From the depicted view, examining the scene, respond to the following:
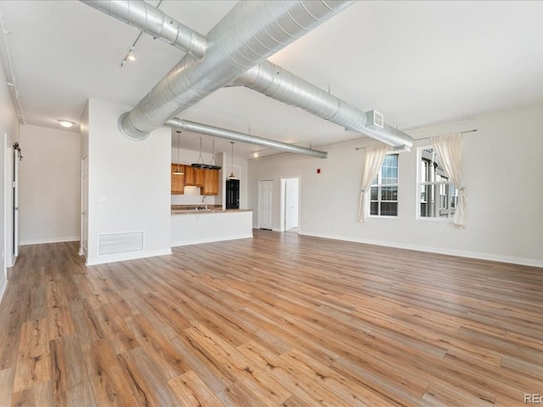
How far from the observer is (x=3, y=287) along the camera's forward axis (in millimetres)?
3321

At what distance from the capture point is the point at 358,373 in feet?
5.65

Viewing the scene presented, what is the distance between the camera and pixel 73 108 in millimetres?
5178

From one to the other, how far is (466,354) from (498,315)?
109 centimetres

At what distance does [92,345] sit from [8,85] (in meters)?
4.53

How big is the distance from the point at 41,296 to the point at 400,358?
3980 mm

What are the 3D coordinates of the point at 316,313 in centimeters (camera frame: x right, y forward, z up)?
(48, 265, -117)

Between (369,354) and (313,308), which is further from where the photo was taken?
(313,308)

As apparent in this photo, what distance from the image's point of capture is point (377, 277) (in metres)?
3.85

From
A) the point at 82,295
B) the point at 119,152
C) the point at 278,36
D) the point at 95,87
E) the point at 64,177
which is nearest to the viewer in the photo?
the point at 278,36

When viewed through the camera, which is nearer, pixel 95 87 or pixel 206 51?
pixel 206 51

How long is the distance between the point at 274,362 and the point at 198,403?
1.91ft

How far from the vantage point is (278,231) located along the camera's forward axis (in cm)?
972

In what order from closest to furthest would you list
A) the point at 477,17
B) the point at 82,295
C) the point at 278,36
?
the point at 278,36 → the point at 477,17 → the point at 82,295

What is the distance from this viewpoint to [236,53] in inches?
84.8

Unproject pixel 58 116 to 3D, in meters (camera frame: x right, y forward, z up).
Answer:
(-4.70, 5.75, 1.93)

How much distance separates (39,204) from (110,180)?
3.48m

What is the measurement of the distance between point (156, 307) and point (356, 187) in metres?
6.00

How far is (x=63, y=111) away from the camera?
5.35m

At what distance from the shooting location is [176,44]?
220cm

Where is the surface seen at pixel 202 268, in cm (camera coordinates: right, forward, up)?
(-118, 441, -113)

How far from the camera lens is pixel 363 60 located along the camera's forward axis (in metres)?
3.13
